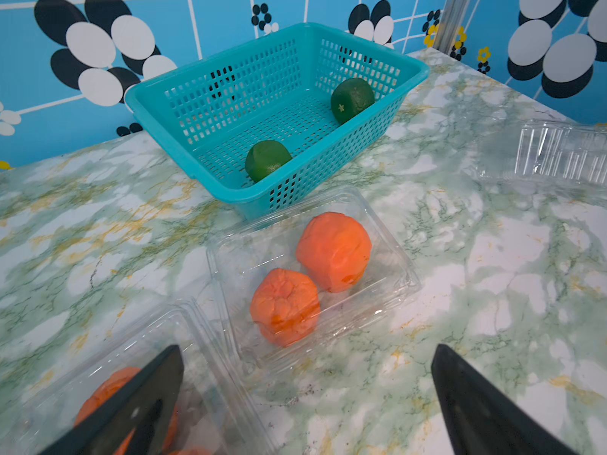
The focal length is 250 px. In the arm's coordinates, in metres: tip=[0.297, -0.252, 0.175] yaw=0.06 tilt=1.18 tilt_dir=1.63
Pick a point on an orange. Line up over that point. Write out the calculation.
Orange: at (286, 304)
Going straight down, the gripper lands at: (303, 409)
Gap right in the picture ≈ -0.015 m
Gap up in the picture ≈ 0.068 m
Picture right, in the arm's axes = (cos(yaw), sin(yaw)) = (cos(0.06), sin(0.06)) = (0.998, 0.060)
Picture up, in the arm's axes = (-sin(yaw), cos(yaw)) = (-0.060, 0.998)
Move = gap right · picture right + gap up · picture up = -0.015 · (0.998, 0.060) + 0.068 · (-0.060, 0.998) = (-0.019, 0.067) m
Target = tip + move = (0.297, -0.252) + (-0.019, 0.067) = (0.278, -0.185) m
Length of the move = √((-0.019)² + 0.067²) = 0.070 m
Already lined up (within 0.02 m)? 0.070 ≥ 0.02, so no
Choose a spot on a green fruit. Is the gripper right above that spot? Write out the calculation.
Green fruit: at (351, 97)
Going straight down, the gripper lands at: (303, 409)
Gap right in the picture ≈ 0.080 m
Gap up in the picture ≈ 0.371 m
Picture right, in the arm's axes = (cos(yaw), sin(yaw)) = (cos(0.06), sin(0.06)) = (0.998, 0.060)
Picture up, in the arm's axes = (-sin(yaw), cos(yaw)) = (-0.060, 0.998)
Move = gap right · picture right + gap up · picture up = 0.080 · (0.998, 0.060) + 0.371 · (-0.060, 0.998) = (0.058, 0.375) m
Target = tip + move = (0.297, -0.252) + (0.058, 0.375) = (0.355, 0.123) m
Length of the move = √(0.058² + 0.375²) = 0.379 m
Lined up (within 0.02 m)? 0.379 ≥ 0.02, so no
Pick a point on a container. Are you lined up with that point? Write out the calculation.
Container: at (255, 248)
Going straight down, the gripper lands at: (303, 409)
Gap right in the picture ≈ -0.058 m
Gap up in the picture ≈ 0.153 m
Picture right, in the arm's axes = (cos(yaw), sin(yaw)) = (cos(0.06), sin(0.06)) = (0.998, 0.060)
Picture up, in the arm's axes = (-sin(yaw), cos(yaw)) = (-0.060, 0.998)
Move = gap right · picture right + gap up · picture up = -0.058 · (0.998, 0.060) + 0.153 · (-0.060, 0.998) = (-0.067, 0.149) m
Target = tip + move = (0.297, -0.252) + (-0.067, 0.149) = (0.230, -0.103) m
Length of the move = √((-0.067)² + 0.149²) = 0.163 m
Lined up (within 0.02 m)? 0.163 ≥ 0.02, so no
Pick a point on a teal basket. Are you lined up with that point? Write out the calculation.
Teal basket: at (253, 93)
Going straight down, the gripper lands at: (303, 409)
Gap right in the picture ≈ -0.086 m
Gap up in the picture ≈ 0.425 m
Picture right, in the arm's axes = (cos(yaw), sin(yaw)) = (cos(0.06), sin(0.06)) = (0.998, 0.060)
Picture up, in the arm's axes = (-sin(yaw), cos(yaw)) = (-0.060, 0.998)
Move = gap right · picture right + gap up · picture up = -0.086 · (0.998, 0.060) + 0.425 · (-0.060, 0.998) = (-0.111, 0.419) m
Target = tip + move = (0.297, -0.252) + (-0.111, 0.419) = (0.186, 0.167) m
Length of the move = √((-0.111)² + 0.419²) = 0.433 m
Lined up (within 0.02 m)? 0.433 ≥ 0.02, so no
